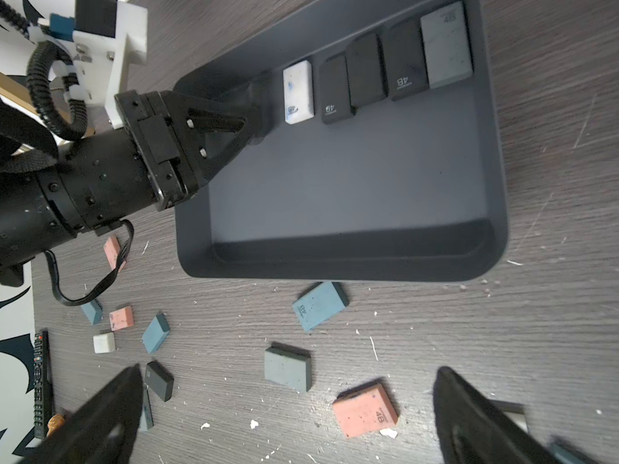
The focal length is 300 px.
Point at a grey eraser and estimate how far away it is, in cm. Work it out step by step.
Position in the image: (446, 45)
Endpoints: (440, 8), (452, 82)
Apparent span = √((452 - 440)² + (82 - 8)²) = 75 px
Real span ≈ 4.9 cm
Distance from the camera = focal length · real span / apparent span = 300 · 4.9 / 75 = 19.6 cm
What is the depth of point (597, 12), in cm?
16.5
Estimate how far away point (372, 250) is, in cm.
23.2
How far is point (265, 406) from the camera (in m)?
0.293
